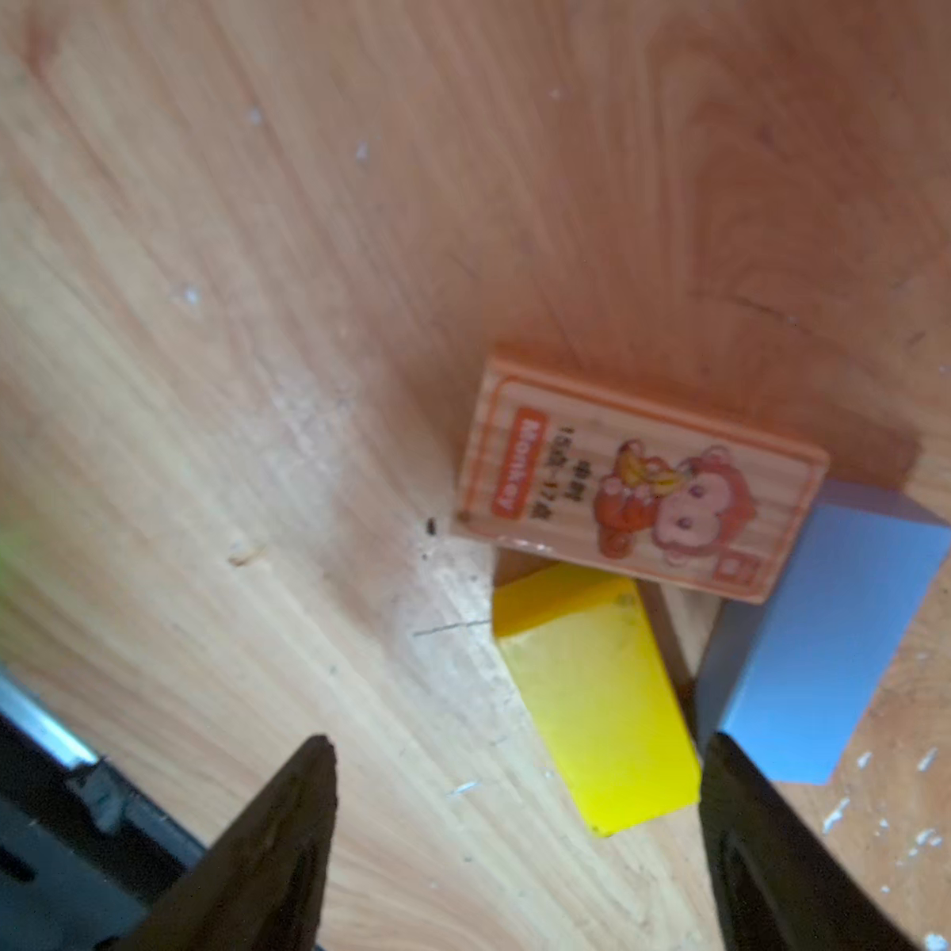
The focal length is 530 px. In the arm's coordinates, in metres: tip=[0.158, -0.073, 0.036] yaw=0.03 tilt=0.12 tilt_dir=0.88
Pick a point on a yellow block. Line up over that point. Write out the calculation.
Yellow block: pixel (568, 619)
Spot straight below the gripper: (513, 711)
Offset right in the image ~ 0.011 m
Offset up in the image ~ 0.020 m
Image right, in the arm's axes = (cos(yaw), sin(yaw)) = (cos(0.03), sin(0.03)) = (1.000, 0.030)
Image up, in the arm's axes = (-sin(yaw), cos(yaw)) = (-0.030, 1.000)
Move = offset right * image right + offset up * image up = 0.011 * (1.000, 0.030) + 0.020 * (-0.030, 1.000) = (0.010, 0.020) m
New position = tip + move = (0.158, -0.073) + (0.010, 0.020) = (0.168, -0.053) m
Distance to move = sqrt(0.010**2 + 0.020**2) = 0.022 m
Lined up to begin with (within 0.02 m)? 0.022 >= 0.02, so no
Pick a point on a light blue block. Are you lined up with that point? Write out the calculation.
Light blue block: pixel (801, 651)
Spot straight below the gripper: (513, 711)
Offset right in the image ~ 0.057 m
Offset up in the image ~ 0.010 m
Image right, in the arm's axes = (cos(yaw), sin(yaw)) = (cos(0.03), sin(0.03)) = (1.000, 0.030)
Image up, in the arm's axes = (-sin(yaw), cos(yaw)) = (-0.030, 1.000)
Move = offset right * image right + offset up * image up = 0.057 * (1.000, 0.030) + 0.010 * (-0.030, 1.000) = (0.057, 0.012) m
New position = tip + move = (0.158, -0.073) + (0.057, 0.012) = (0.215, -0.061) m
Distance to move = sqrt(0.057**2 + 0.012**2) = 0.058 m
Lined up (within 0.02 m)? 0.058 >= 0.02, so no
